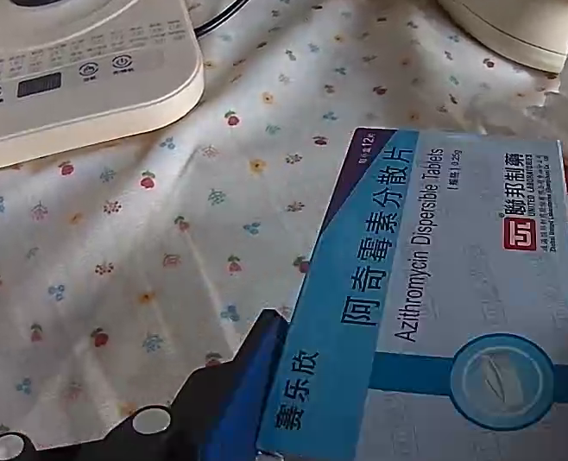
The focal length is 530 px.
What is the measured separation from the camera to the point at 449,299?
0.345 ft

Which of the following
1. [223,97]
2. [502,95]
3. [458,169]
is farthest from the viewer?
[502,95]

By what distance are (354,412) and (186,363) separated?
11.0cm

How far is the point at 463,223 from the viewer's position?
0.12 meters

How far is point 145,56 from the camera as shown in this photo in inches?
10.03

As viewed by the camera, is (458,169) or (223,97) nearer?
(458,169)

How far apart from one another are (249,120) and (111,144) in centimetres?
7.0

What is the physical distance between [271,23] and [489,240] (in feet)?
0.84

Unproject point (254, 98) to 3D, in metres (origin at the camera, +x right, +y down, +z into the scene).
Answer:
(-0.017, -0.067, 0.272)

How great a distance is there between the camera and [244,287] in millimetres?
212

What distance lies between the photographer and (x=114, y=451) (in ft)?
0.24

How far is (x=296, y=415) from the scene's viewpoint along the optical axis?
0.10m

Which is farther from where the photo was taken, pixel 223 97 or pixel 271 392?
pixel 223 97

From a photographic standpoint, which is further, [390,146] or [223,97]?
[223,97]

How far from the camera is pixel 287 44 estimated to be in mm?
301

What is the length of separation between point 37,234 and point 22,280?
0.02m

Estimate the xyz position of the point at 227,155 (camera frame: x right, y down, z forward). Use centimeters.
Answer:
(-2.7, -3.4, 24.8)

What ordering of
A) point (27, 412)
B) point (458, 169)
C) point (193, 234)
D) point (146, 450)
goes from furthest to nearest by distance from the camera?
point (193, 234), point (27, 412), point (458, 169), point (146, 450)

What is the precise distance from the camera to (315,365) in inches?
4.05

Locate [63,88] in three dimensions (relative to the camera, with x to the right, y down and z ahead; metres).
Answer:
(-0.112, -0.065, 0.240)

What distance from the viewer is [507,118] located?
0.28m

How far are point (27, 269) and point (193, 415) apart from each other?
0.16 metres

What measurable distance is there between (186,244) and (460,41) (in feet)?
0.74
